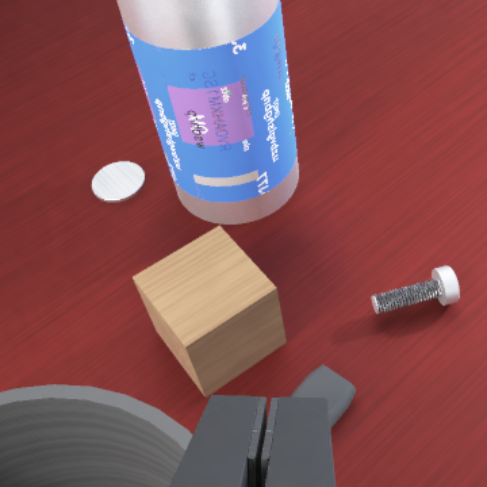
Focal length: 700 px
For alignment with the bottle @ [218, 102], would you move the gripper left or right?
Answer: left
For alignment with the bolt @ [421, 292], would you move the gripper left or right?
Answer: right
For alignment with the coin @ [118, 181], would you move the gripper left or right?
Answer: left
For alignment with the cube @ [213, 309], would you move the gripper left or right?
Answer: left
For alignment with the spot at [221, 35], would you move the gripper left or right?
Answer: left
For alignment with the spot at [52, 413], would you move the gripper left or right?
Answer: left
